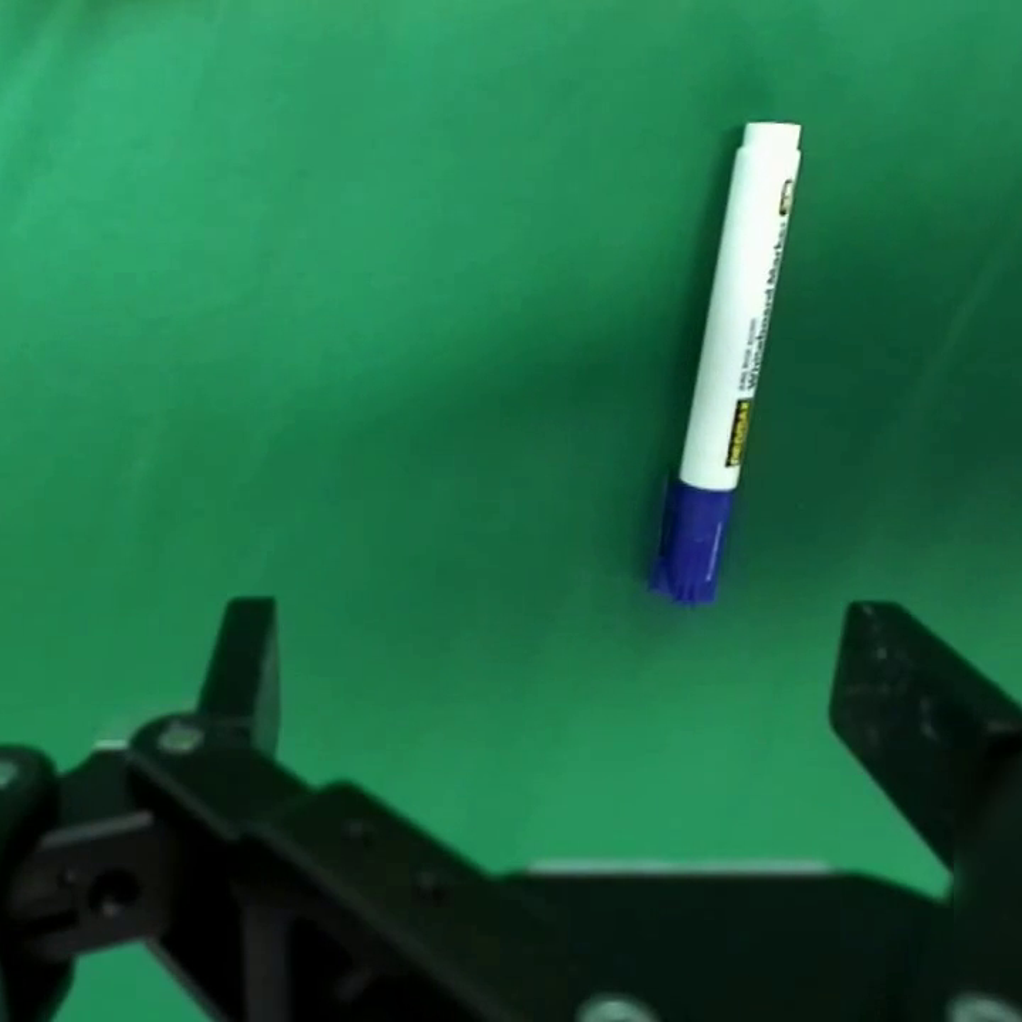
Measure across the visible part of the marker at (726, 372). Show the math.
Real span ≈ 12.7 cm
Opposite edges: (680, 602), (776, 124)
Span in the image = √((776 − 680)² + (602 − 124)²) = 488 px
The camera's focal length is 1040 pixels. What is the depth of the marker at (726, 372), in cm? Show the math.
Depth = focal length × real span / span in the image = 1040 × 12.7 / 488 = 27.1 cm
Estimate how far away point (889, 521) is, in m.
0.30
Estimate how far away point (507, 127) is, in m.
0.26
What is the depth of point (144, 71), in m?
0.25
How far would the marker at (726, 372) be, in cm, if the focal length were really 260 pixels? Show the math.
Depth = focal length × real span / span in the image = 260 × 12.7 / 488 = 6.8 cm
